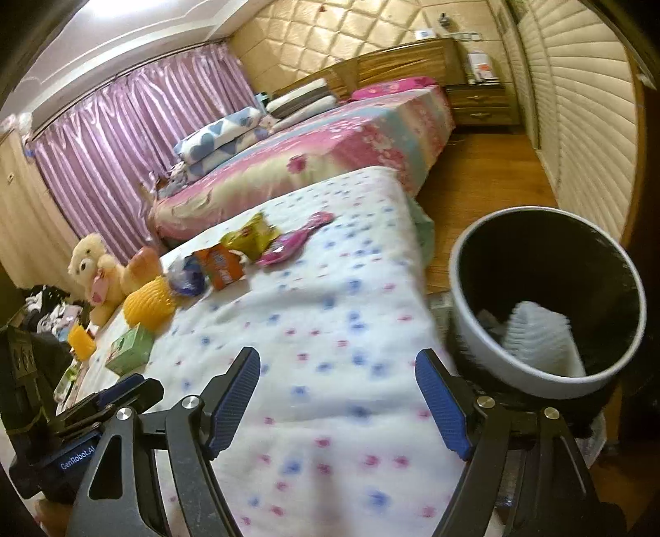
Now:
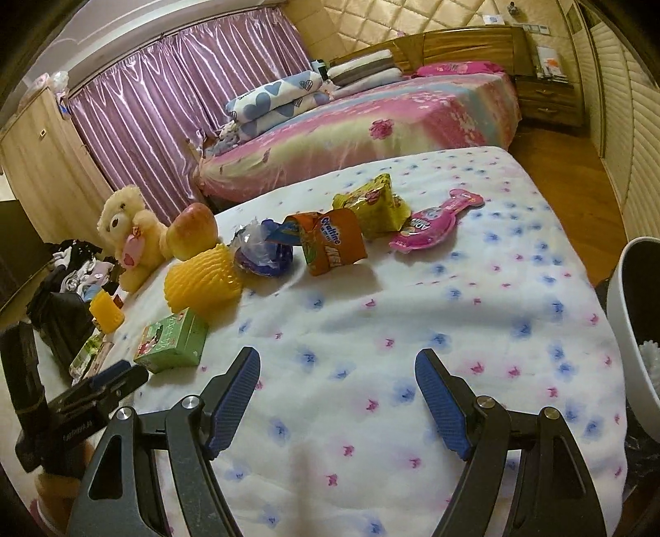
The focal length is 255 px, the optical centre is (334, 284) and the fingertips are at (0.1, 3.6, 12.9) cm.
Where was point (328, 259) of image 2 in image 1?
[222, 278]
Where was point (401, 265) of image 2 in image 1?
[264, 275]
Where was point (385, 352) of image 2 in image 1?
[244, 330]
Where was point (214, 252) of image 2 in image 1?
[154, 282]
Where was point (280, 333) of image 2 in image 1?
[193, 330]
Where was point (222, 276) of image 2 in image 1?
[160, 297]
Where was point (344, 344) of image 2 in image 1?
[225, 329]
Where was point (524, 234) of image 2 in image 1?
[355, 236]
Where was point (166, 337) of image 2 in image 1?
[126, 344]
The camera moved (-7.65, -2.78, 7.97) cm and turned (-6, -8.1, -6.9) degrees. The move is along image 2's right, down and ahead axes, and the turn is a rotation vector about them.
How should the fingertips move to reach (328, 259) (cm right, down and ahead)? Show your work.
In image 1: (222, 278)
Lens distortion: too large to triangulate
Depth ≈ 19.0 cm
Right of the camera = (x - centre x) × depth / focal length = (328 - 334) × 19.0 / 255 = -0.4 cm
Down from the camera = (y - centre y) × depth / focal length = (259 - 284) × 19.0 / 255 = -1.9 cm
From the fingertips = (right, down, depth) - fingertips = (-0.4, -1.9, 19.0) - (0.1, 3.6, 12.9) = (-0.5, -5.5, 6.1) cm
If I closed now, would that point be between the fingertips? no
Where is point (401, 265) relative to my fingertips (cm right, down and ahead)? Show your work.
In image 1: (264, 275)
Lens distortion: small
Without the rotation = (264, 275) rotated by (6, 8.1, 6.9) degrees = (304, 243)
Parallax in x = 304 - 401 = -97 px
Pixels from centre = 304 - 334 = -30 px
Depth = (focal length × move right - pixels from centre × move ahead) / parallax = (255 × (-7.65) - (-30) × 7.97) / (-97) = (-1950.75 - (-239.1)) / (-97) = -1711.65 / (-97) = 17.6 cm
Right of the camera = (x - centre x) × depth / focal length = (401 - 334) × 17.6 / 255 = 4.6 cm
Down from the camera = (y - centre y) × depth / focal length = (265 - 284) × 17.6 / 255 = -1.3 cm
From the fingertips = (right, down, depth) - fingertips = (4.6, -1.3, 17.6) - (0.1, 3.6, 12.9) = (4.5, -4.9, 4.7) cm
If I closed now, would that point be between the fingertips? no
